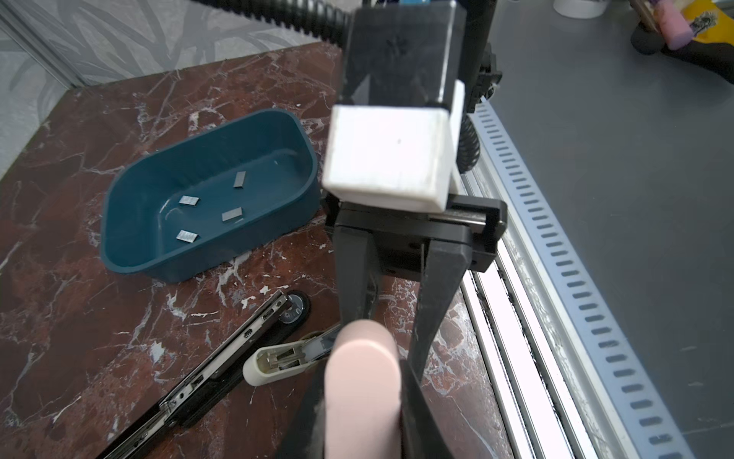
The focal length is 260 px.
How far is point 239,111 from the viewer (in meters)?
0.472

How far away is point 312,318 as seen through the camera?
0.919 ft

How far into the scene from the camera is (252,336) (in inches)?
9.61

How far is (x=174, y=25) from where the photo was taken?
0.570m

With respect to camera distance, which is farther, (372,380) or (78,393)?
(78,393)

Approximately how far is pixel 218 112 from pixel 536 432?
0.608 metres

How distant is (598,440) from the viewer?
8.17 inches

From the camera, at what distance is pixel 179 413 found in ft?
0.747

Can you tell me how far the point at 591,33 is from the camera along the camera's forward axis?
1.540 ft

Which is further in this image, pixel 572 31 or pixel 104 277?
pixel 572 31

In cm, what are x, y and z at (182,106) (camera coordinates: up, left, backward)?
(22.0, 35.4, -49.7)

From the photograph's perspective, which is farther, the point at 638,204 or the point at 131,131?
the point at 131,131

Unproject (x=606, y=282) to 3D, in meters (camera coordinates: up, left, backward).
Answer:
(-0.053, -0.250, -0.267)

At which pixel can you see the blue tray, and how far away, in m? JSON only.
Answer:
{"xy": [207, 258], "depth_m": 0.292}

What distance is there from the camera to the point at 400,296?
281 millimetres

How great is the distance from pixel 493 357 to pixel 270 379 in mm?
203

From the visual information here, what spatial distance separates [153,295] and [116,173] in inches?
9.81

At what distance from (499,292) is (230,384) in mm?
285
